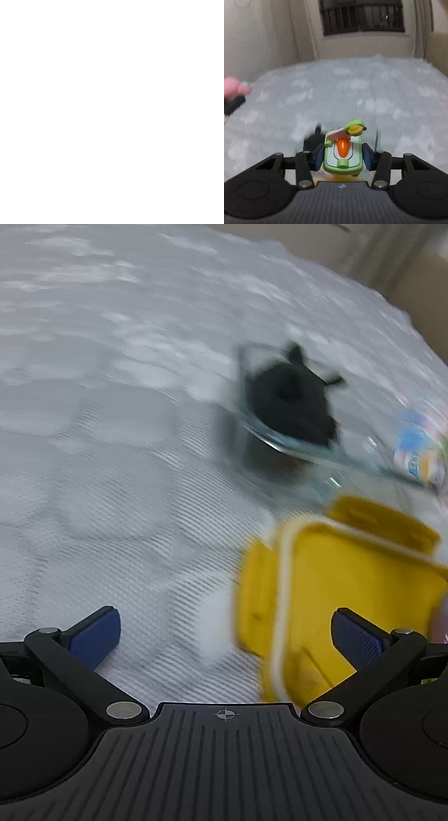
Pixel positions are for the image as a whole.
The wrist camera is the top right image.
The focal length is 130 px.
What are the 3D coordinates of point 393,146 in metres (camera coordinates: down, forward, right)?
(0.092, 0.311, 0.153)

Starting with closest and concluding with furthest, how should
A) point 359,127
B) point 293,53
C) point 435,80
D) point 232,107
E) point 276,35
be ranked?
point 359,127 < point 435,80 < point 232,107 < point 276,35 < point 293,53

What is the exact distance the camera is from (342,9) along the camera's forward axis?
164.1cm

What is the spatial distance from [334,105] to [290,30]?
205.6cm

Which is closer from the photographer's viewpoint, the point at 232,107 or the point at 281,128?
the point at 281,128

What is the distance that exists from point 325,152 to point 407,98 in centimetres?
48.2

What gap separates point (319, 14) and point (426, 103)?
2163 millimetres

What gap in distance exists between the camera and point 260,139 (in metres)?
0.421

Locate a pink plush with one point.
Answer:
[230, 89]

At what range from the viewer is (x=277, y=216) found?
32mm

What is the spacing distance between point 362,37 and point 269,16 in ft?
4.841

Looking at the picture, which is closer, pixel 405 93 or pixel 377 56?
pixel 405 93

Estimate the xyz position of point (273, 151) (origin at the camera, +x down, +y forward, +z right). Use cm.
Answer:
(12.4, 36.8, -20.6)

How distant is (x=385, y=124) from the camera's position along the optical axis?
0.385m

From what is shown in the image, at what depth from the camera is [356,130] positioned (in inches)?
4.31

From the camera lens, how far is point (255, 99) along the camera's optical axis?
778mm

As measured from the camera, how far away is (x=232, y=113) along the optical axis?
0.688 meters

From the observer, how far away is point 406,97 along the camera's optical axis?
19.31 inches

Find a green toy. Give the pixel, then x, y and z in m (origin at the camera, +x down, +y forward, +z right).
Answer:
[343, 155], at (0.043, 0.122, 0.007)
